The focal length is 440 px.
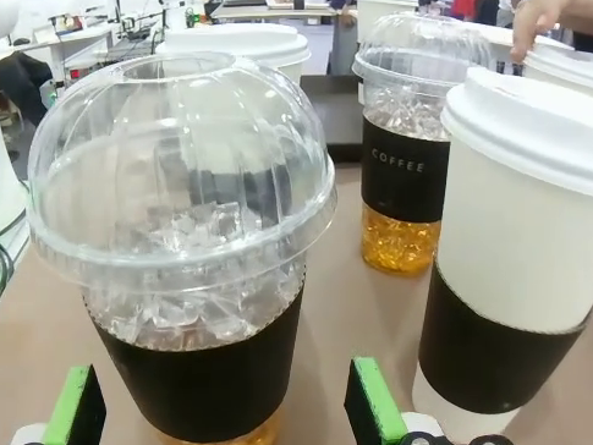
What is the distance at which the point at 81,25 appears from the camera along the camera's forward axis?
1904 mm

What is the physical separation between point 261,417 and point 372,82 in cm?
18.8

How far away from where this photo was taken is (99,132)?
9.5cm

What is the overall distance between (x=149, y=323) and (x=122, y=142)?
0.156ft

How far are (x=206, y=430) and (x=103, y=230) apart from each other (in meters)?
0.089

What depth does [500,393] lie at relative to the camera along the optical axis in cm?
16.7

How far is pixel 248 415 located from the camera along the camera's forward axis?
0.146 m

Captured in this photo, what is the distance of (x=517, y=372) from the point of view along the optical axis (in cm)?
15.8

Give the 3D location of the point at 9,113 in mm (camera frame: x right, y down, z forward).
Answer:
(-2373, -937, 3072)

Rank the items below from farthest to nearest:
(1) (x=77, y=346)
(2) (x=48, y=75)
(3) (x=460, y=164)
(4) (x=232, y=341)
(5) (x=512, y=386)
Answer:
(2) (x=48, y=75)
(1) (x=77, y=346)
(5) (x=512, y=386)
(3) (x=460, y=164)
(4) (x=232, y=341)

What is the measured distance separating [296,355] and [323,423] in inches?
1.95

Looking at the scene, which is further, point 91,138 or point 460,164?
point 460,164

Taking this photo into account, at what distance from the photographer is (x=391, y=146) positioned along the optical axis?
0.258 metres

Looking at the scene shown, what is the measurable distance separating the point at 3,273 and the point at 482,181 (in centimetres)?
58.9

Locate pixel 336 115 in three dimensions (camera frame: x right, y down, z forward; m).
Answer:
(0.057, -0.149, 0.607)

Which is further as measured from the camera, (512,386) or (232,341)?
(512,386)

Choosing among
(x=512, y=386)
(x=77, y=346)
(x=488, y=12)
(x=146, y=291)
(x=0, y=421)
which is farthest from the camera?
(x=488, y=12)

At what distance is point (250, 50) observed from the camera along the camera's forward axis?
0.688ft

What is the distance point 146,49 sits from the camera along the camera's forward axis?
2.000m

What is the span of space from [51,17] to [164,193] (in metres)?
2.281

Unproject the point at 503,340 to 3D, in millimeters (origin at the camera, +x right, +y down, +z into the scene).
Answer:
(79, 44, 151)

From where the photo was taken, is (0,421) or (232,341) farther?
(0,421)

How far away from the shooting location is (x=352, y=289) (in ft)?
0.994
